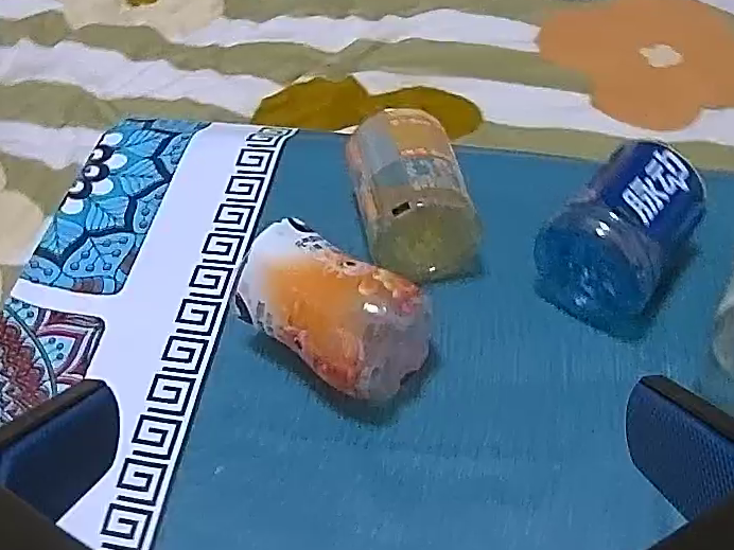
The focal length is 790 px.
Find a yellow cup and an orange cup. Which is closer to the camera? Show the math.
Yellow cup: at (413, 193), depth ≈ 39.3 cm
Orange cup: at (336, 325), depth ≈ 34.4 cm
Comparison: 34.4 < 39.3
Closer to the camera: orange cup
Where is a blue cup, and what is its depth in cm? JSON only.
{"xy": [617, 230], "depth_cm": 36.5}
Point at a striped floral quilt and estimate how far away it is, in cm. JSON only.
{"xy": [389, 2], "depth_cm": 97.9}
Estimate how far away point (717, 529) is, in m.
0.072
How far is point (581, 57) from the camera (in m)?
0.888
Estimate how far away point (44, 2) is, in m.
1.029
